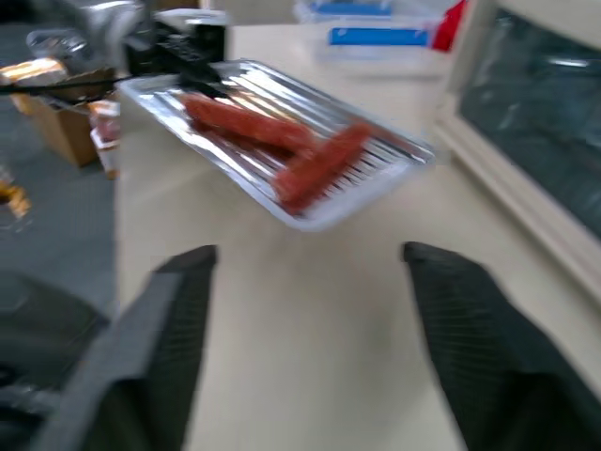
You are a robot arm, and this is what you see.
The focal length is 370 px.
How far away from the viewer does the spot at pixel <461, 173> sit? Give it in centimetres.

Roughly 37.0 centimetres.

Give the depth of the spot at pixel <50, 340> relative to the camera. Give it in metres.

Roughly 0.372 metres.

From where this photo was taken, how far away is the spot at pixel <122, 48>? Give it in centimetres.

Roughly 32.3 centimetres.

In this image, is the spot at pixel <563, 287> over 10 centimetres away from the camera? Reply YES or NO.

YES.

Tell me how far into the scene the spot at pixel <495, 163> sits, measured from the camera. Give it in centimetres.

Roughly 31.0 centimetres.

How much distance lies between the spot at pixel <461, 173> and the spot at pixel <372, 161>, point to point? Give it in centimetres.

Roughly 17.4 centimetres.

